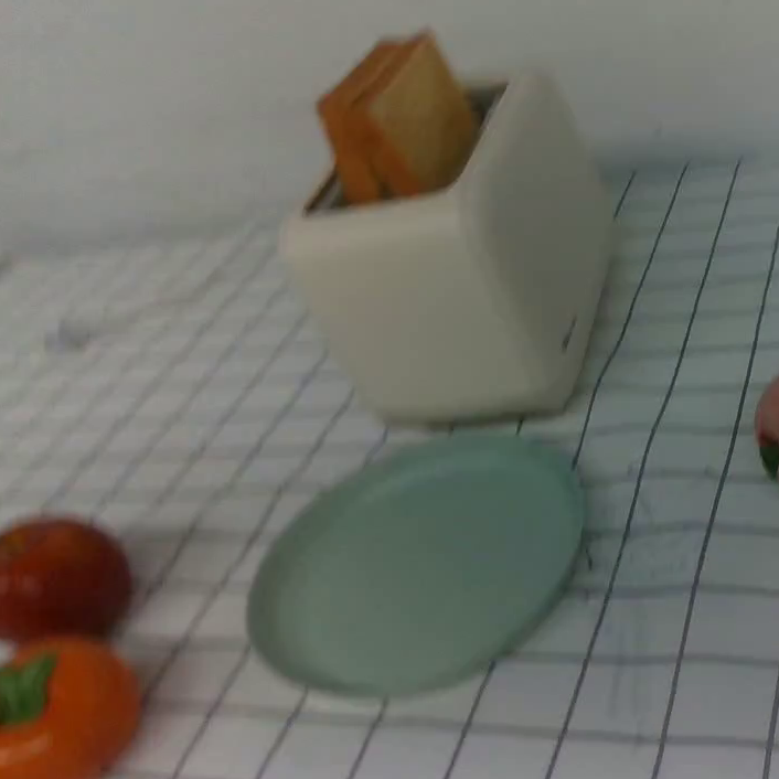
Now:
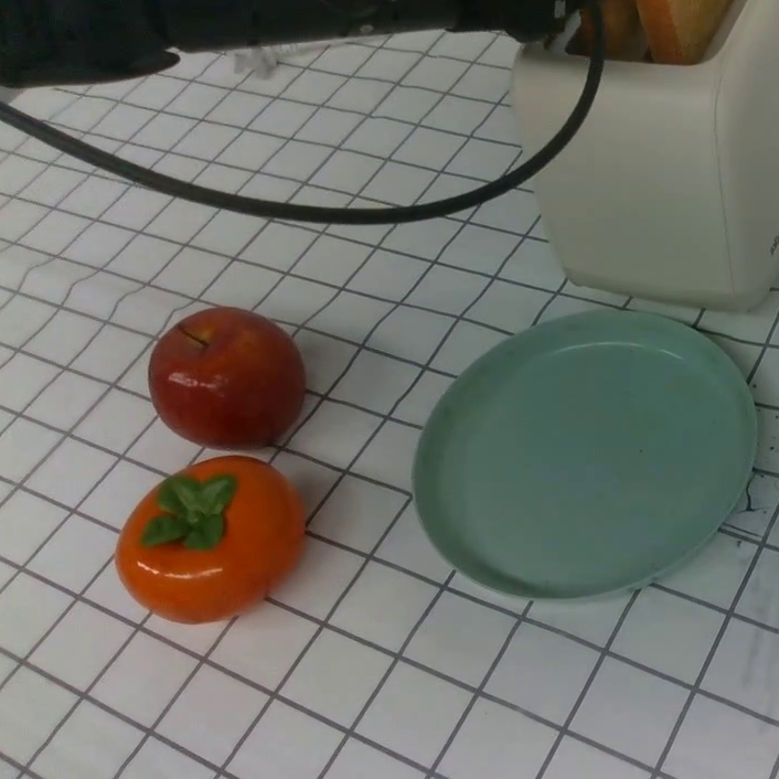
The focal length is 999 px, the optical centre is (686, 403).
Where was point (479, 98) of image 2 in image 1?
[285, 315]
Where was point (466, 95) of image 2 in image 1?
[273, 315]
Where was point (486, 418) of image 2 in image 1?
[320, 561]
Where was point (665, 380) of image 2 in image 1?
[493, 483]
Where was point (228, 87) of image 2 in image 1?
[45, 365]
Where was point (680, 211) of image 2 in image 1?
[469, 314]
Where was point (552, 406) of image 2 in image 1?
[385, 533]
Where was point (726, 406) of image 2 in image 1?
[553, 488]
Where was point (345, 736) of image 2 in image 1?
out of view
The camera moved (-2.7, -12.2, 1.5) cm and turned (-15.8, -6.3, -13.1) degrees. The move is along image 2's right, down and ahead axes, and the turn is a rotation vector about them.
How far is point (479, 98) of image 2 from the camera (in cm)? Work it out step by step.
In image 1: (285, 315)
Lens distortion: small
With the camera's turn undone = (285, 315) rotated by (15.8, 6.3, 13.1) degrees = (445, -49)
Parallax in y = -49 - 98 = -147 px
Pixels from centre = -49 - 403 = -452 px
Depth = (focal length · move down - pixels from centre · move ahead) / parallax = (999 · (-12.2) - (-452) · 1.5) / (-147) = (-12187.8 - (-678)) / (-147) = -11509.8 / (-147) = 78.3 cm
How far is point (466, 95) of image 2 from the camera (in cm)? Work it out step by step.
In image 1: (273, 315)
Lens distortion: small
With the camera's turn undone = (273, 315) rotated by (15.8, 6.3, 13.1) degrees = (434, -51)
Parallax in y = -51 - 95 = -146 px
Pixels from centre = -51 - 403 = -454 px
Depth = (focal length · move down - pixels from centre · move ahead) / parallax = (999 · (-12.2) - (-454) · 1.5) / (-146) = (-12187.8 - (-681)) / (-146) = -11506.8 / (-146) = 78.8 cm
